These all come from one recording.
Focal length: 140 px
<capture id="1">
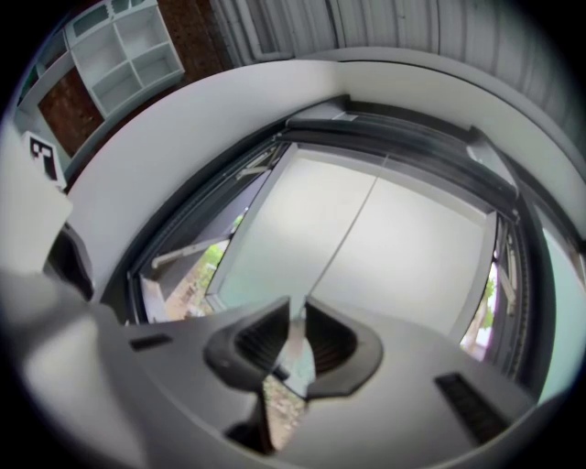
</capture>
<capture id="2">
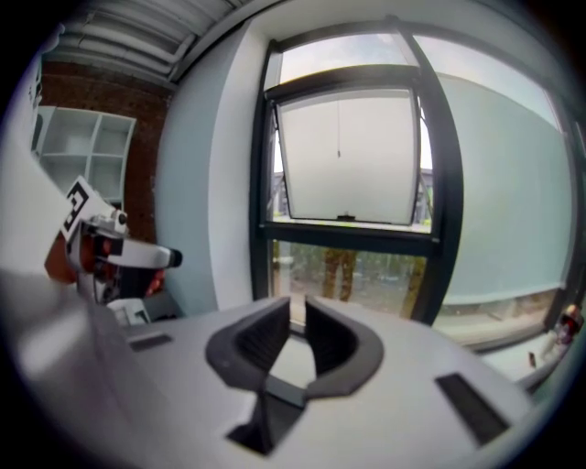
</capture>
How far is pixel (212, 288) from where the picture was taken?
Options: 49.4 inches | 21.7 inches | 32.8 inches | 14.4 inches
21.7 inches
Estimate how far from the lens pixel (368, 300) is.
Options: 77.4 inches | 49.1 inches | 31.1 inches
31.1 inches
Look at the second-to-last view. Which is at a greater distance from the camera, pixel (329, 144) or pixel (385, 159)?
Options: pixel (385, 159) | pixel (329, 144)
pixel (329, 144)
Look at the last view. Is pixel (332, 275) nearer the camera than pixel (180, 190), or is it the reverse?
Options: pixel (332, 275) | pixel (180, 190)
pixel (180, 190)
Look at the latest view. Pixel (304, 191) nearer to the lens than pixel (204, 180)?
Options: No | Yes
No
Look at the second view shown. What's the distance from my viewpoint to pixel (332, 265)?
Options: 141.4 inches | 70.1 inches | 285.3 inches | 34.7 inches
34.7 inches
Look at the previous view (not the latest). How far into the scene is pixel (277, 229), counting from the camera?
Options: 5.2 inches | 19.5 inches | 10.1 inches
19.5 inches
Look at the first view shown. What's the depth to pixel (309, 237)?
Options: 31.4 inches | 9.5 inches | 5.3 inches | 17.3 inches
17.3 inches
